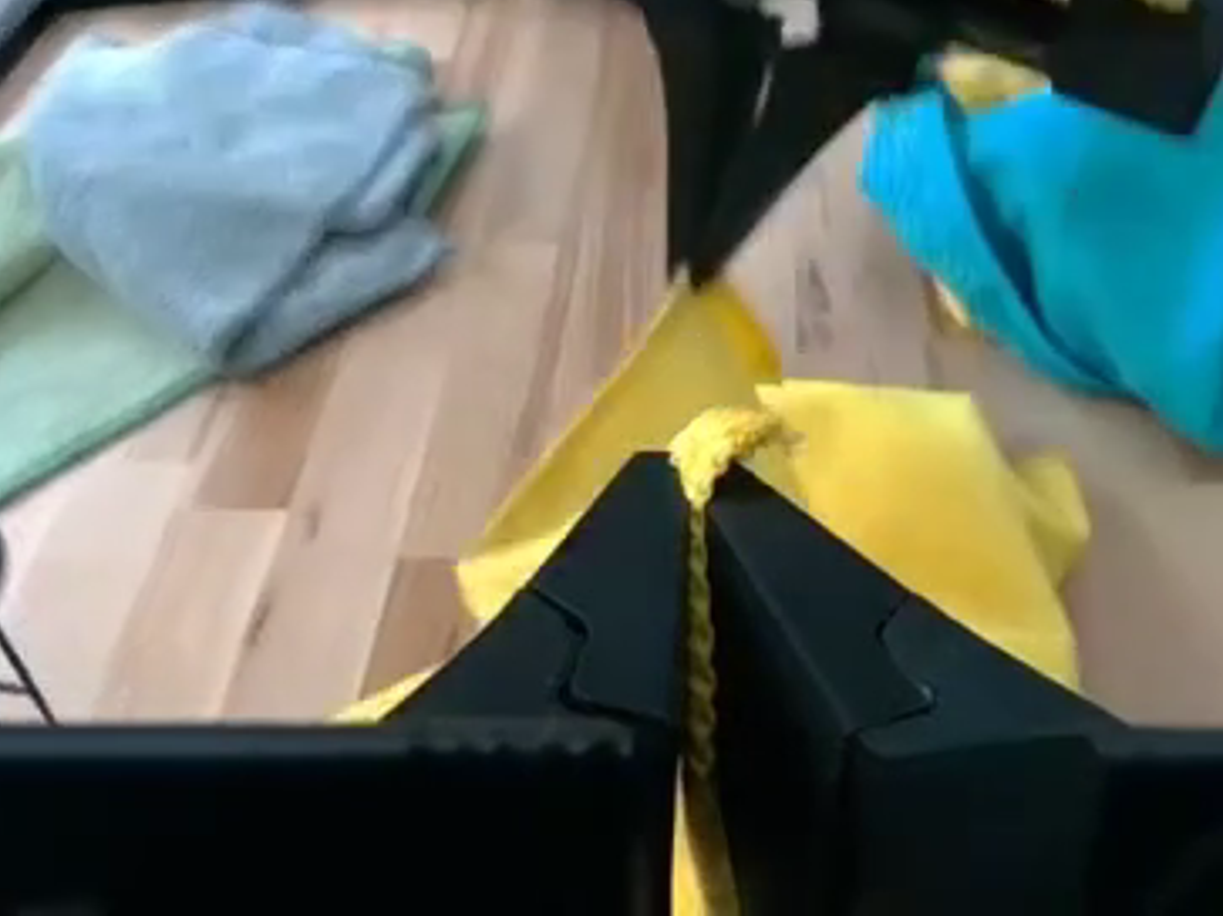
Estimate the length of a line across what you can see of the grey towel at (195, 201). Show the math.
True span ~ 16.4 cm
Opposite edges: (49, 232), (432, 152)
Span in the image = sqrt((432 - 49)**2 + (232 - 152)**2) = 391 px
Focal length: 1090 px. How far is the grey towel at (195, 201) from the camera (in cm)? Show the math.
Distance from the camera = focal length * true span / span in the image = 1090 * 16.4 / 391 = 45.7 cm
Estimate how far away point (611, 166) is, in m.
0.501
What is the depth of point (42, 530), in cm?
39.5
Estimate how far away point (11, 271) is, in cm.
47.2
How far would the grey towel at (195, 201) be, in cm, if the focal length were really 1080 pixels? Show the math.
Distance from the camera = focal length * true span / span in the image = 1080 * 16.4 / 391 = 45.3 cm
